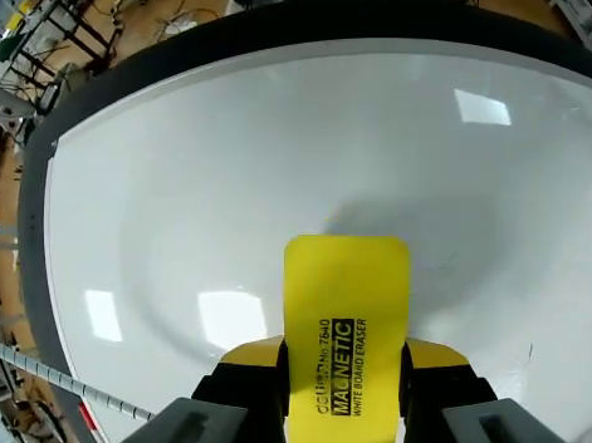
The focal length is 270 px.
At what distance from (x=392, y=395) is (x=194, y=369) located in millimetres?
140

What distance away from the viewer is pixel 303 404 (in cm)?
8.5

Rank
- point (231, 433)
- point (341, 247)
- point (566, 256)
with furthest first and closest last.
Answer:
point (566, 256) > point (341, 247) > point (231, 433)

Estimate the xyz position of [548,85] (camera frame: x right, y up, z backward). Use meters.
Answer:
(0.206, 0.122, -0.124)

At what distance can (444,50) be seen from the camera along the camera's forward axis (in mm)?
143

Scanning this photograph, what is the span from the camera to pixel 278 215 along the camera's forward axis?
153mm

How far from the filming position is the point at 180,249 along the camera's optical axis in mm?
163

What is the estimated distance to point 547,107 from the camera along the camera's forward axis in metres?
0.124

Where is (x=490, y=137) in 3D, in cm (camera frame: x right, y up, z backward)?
(12.5, 5.8, -13.4)

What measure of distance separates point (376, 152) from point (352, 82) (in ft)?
0.171

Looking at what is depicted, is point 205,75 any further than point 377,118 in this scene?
Yes

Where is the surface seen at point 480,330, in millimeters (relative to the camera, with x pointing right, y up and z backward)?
(113, -70, -127)

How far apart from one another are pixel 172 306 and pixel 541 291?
0.256 m

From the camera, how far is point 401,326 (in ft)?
0.272

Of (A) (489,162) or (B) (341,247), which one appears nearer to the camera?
(B) (341,247)

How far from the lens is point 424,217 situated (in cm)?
13.9

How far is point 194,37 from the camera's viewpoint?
181 mm

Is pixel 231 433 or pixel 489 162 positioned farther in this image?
pixel 489 162

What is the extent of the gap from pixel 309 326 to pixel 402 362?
3.6cm

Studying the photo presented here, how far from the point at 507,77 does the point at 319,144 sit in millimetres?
160

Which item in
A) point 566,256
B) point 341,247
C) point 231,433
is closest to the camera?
point 231,433

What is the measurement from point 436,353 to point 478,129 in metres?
0.143

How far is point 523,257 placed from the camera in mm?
124
